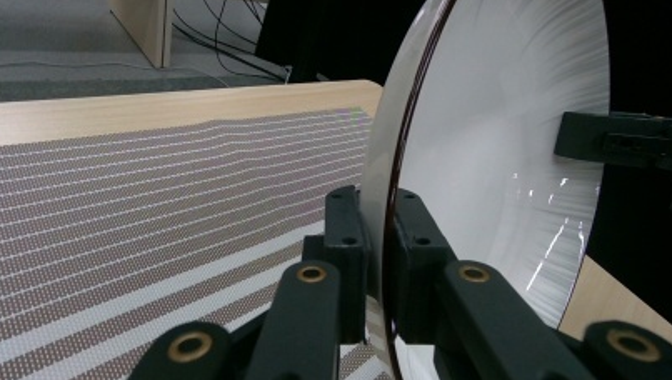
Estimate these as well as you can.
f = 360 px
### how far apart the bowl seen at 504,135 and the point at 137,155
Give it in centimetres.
about 28.1 centimeters

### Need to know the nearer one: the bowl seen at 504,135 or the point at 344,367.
the bowl seen at 504,135

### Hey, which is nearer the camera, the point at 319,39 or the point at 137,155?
the point at 137,155

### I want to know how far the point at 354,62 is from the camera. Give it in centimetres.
about 141.9 centimeters

